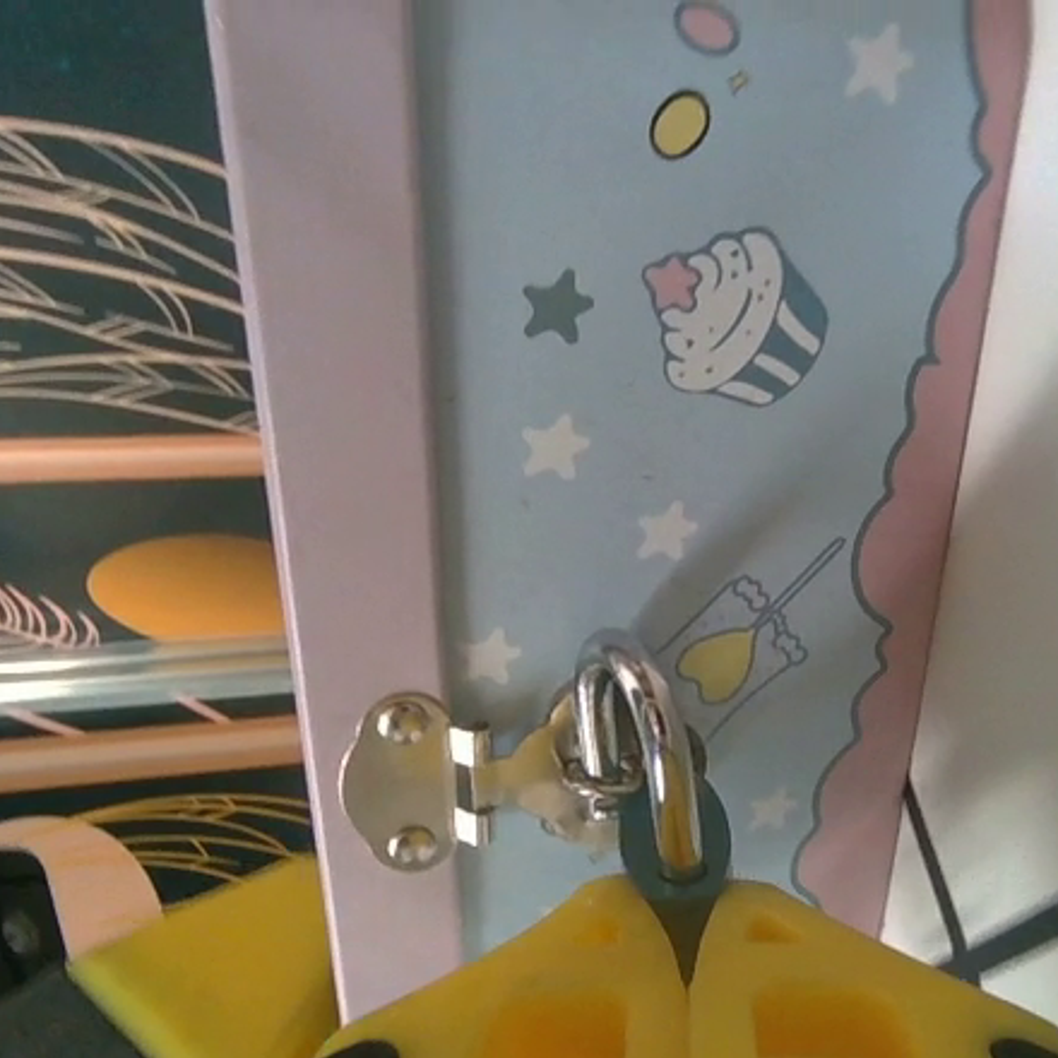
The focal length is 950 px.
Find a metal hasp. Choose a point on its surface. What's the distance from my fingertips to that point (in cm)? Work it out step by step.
Where the fingertips would meet: pixel (691, 937), depth ~ 9.3 cm
Metal hasp: pixel (417, 799), depth ~ 11.4 cm
Forward = object depth - fingertip depth = 11.4 - 9.3 = 2.1 cm
Right of the fingertips ~ -3.3 cm
Down from the fingertips ~ -0.9 cm
Distance = sqrt(forward**2 + right**2 + down**2) = sqrt(2.1**2 + (-3.3)**2 + (-0.9)**2) = 4.0 cm
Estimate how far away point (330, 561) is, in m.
0.100
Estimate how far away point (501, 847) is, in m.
0.120
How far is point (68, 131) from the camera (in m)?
0.436
